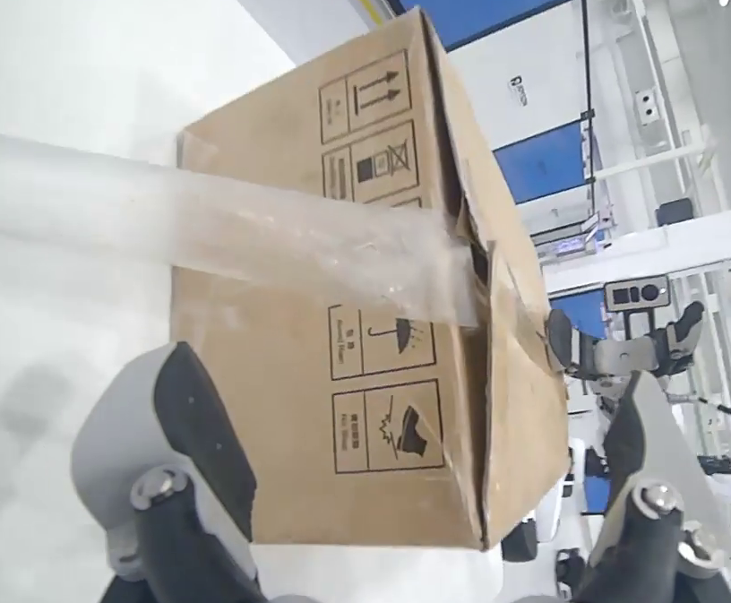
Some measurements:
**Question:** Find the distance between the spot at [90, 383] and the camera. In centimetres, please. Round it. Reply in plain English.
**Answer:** The spot at [90, 383] sits 20 cm from the camera.

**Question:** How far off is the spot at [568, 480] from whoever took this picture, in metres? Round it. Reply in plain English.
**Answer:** The distance between the lens and the spot at [568, 480] is 2.00 m.

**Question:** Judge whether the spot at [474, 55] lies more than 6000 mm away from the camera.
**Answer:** No.

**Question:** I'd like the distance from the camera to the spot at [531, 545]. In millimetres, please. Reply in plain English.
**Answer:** Relative to the camera, the spot at [531, 545] sits at a depth of 1935 mm.

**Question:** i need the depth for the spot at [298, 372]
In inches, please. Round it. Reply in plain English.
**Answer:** The spot at [298, 372] appears at a camera distance of 8 in.

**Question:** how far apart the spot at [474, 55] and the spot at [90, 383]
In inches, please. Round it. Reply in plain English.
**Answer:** A string stretched from the spot at [474, 55] to the spot at [90, 383] would measure 129 in.

